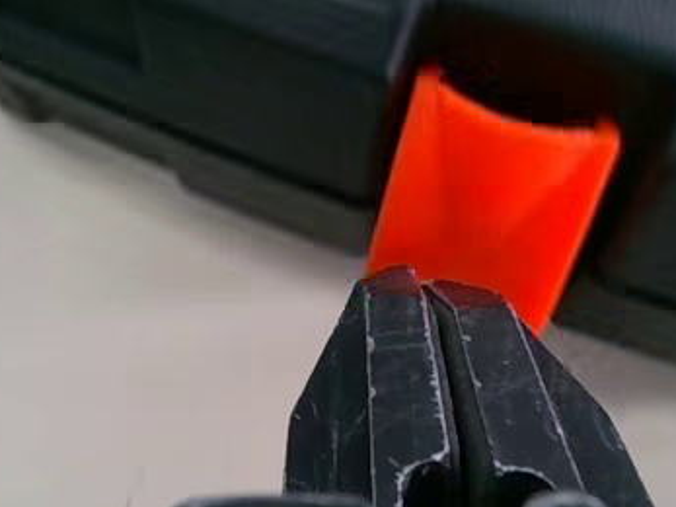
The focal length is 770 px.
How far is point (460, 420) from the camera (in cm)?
6.8
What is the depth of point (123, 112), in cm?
12.3
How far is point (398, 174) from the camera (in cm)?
10.0
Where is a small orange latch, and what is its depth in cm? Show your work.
Pixel: (489, 205)
Opposite edges: (393, 171), (586, 231)
Size in the image = √((586 - 393)² + (231 - 171)²) = 202 px
Physical size ≈ 2.6 cm
Depth = focal length · physical size / size in the image = 770 · 2.6 / 202 = 9.9 cm
